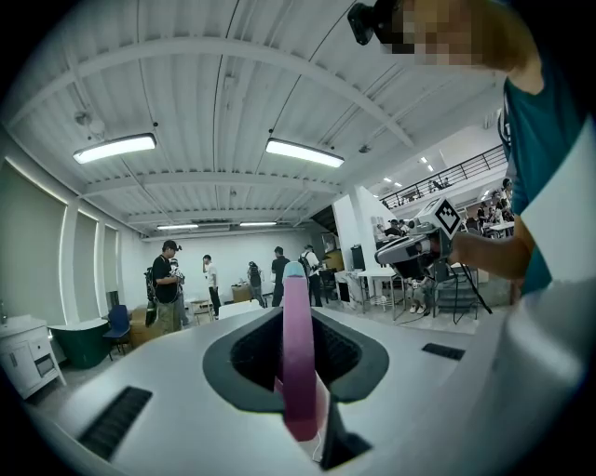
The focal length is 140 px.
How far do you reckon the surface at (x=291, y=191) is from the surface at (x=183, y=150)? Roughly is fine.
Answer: Close to 2.7 m.
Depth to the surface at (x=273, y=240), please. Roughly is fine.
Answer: Around 5.8 m.
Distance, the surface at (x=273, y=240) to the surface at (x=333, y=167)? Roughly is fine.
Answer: 3.8 m
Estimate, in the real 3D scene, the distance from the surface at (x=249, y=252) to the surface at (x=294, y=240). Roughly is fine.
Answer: Close to 2.0 m.
